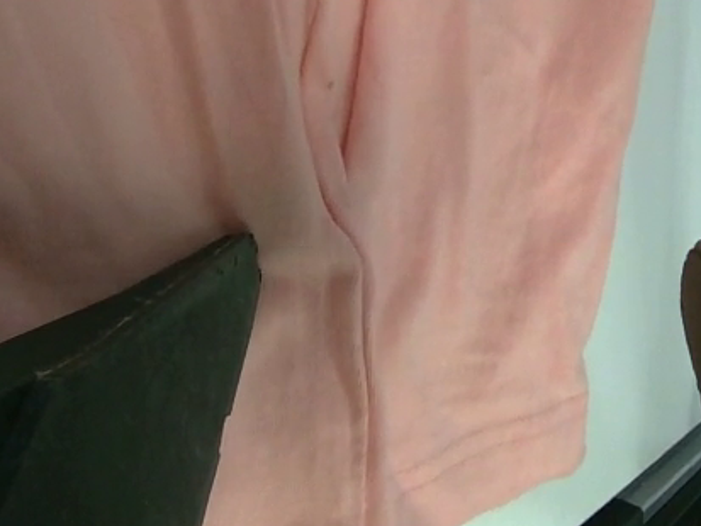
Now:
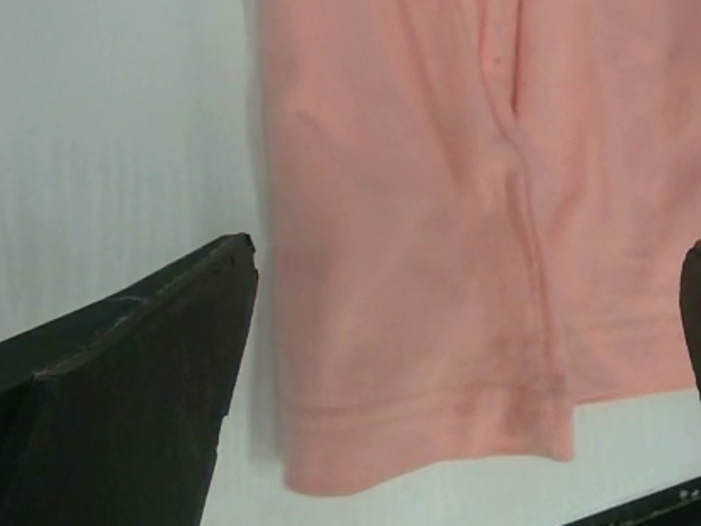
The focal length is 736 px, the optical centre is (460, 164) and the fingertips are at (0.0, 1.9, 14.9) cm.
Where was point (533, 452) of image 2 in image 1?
out of view
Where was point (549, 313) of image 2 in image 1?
[373, 464]
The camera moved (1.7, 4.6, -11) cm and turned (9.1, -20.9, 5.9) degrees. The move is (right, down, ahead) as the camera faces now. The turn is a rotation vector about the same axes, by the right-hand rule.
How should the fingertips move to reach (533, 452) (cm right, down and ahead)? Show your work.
In image 1: out of view, so can't triangulate
Depth ≈ 25.9 cm
Right of the camera = (x − centre x) × depth ÷ focal length = (533 − 460) × 25.9 ÷ 736 = 2.6 cm
Down from the camera = (y − centre y) × depth ÷ focal length = (452 − 164) × 25.9 ÷ 736 = 10.1 cm
Offset = (right, down, depth) − fingertips = (2.6, 10.1, 25.9) − (0.0, 1.9, 14.9) = (2.6, 8.2, 11.0) cm
If I closed now, would that point be between the fingertips? no
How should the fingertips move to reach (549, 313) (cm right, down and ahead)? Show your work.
In image 1: (373, 464)
Lens distortion: small
With the camera's turn undone = (373, 464) rotated by (-9.1, 20.9, -5.9) degrees = (693, 619)
Parallax in y = 619 − 313 = 306 px
Pixels from centre = 619 − 164 = 455 px
Depth = (focal length × move down − pixels from centre × move ahead) ÷ parallax = (736 × 4.6 − 455 × (-11)) ÷ 306 = (3385.6 − (-5005)) ÷ 306 = 8390.6 ÷ 306 = 27.4 cm
Right of the camera = (x − centre x) × depth ÷ focal length = (549 − 460) × 27.4 ÷ 736 = 3.3 cm
Down from the camera = (y − centre y) × depth ÷ focal length = (313 − 164) × 27.4 ÷ 736 = 5.5 cm
Offset = (right, down, depth) − fingertips = (3.3, 5.5, 27.4) − (0.0, 1.9, 14.9) = (3.3, 3.6, 12.5) cm
If I closed now, would that point be between the fingertips? no
